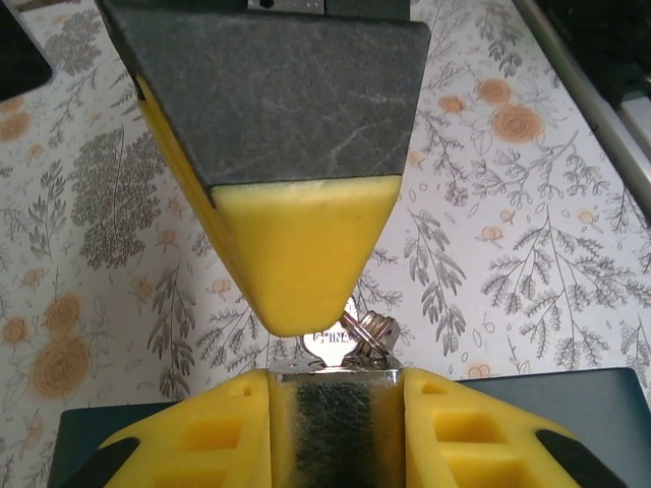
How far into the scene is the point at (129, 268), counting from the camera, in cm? Roughly 31.5 centimeters from the viewpoint.
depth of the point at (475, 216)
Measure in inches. Depth: 11.6 inches.
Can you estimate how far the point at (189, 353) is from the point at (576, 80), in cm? Best guess: 38.5 centimeters.
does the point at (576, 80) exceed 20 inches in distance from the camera no
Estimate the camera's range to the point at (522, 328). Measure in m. 0.254 meters, roughly.
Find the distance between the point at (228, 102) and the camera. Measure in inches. The camera is 2.5 inches from the point at (228, 102).
